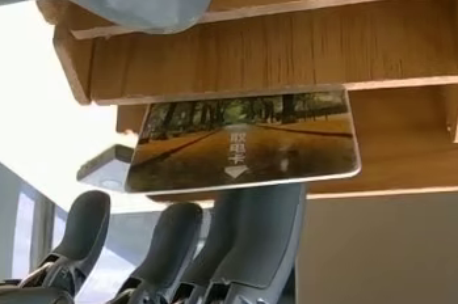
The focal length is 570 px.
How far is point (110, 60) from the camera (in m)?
0.161
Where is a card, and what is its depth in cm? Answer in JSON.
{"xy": [260, 139], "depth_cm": 13.9}
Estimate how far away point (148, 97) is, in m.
0.155
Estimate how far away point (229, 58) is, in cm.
15.5
